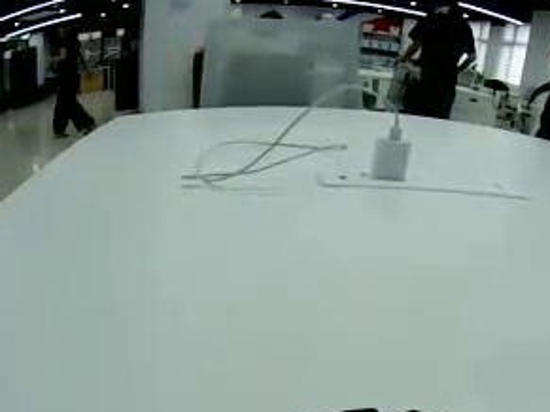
1. Point 108,210 or point 276,0: which one is farther away from the camera?
From the camera's viewpoint, the farther of point 108,210 and point 276,0 is point 276,0.
2. Which is farther away in this picture, point 331,10 or point 293,293?
Checking point 331,10 against point 293,293, the farther from the camera turns out to be point 331,10.
3. Estimate the camera's range to point 106,38. Report lengths in centimeters.
Measured from the camera, point 106,38 is 472 centimetres away.
4. Estimate how far from the lens point 72,327 is. Report lengths in centimeters.
Seen from the camera, point 72,327 lies at a depth of 24 centimetres.
5. How far does point 305,10 lie from the point of view of this shot? Report lengths in centimeters.
Along the camera's viewing axis, point 305,10 is 596 centimetres out.
